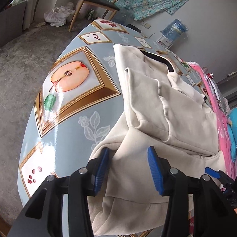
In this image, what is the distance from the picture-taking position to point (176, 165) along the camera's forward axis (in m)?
0.161

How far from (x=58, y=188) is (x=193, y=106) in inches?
13.93

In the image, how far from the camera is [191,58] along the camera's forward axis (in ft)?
5.388

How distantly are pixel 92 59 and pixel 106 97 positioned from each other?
8.5 centimetres

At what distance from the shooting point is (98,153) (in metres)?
0.112

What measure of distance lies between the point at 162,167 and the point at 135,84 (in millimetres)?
129

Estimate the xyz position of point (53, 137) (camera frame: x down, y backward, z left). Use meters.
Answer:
(0.021, -0.117, 0.078)

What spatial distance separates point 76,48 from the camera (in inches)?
7.50

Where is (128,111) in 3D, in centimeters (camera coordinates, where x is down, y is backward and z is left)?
(-0.9, -14.6, -1.3)

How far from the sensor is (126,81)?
164 mm

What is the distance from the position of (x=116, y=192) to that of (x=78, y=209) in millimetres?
70

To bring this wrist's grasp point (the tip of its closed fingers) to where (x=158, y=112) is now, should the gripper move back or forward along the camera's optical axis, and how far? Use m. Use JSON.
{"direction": "forward", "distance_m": 0.042}

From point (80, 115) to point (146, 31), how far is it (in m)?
1.957

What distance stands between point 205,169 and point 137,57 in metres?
0.344

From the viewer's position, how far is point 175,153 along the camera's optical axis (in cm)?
16.1

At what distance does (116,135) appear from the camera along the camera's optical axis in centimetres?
12.9

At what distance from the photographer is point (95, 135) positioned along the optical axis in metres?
0.132

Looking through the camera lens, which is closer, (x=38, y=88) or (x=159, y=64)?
(x=159, y=64)

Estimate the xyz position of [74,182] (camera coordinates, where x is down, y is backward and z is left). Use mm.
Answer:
(44, -64, 32)

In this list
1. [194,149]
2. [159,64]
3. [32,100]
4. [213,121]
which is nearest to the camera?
[194,149]

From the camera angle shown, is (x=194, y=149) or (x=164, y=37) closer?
(x=194, y=149)

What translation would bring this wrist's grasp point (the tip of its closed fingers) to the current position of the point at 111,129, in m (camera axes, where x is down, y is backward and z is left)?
(-0.026, -0.014, 0.018)

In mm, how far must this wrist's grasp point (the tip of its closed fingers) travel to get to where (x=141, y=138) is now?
24

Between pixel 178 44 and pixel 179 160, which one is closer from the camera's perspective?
pixel 179 160

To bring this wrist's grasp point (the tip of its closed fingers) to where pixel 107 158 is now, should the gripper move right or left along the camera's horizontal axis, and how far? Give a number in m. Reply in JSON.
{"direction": "left", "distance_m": 0.021}

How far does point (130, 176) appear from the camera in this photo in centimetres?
11.3

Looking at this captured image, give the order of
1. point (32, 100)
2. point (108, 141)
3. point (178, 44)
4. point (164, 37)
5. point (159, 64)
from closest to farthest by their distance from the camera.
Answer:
point (108, 141) < point (159, 64) < point (32, 100) < point (164, 37) < point (178, 44)
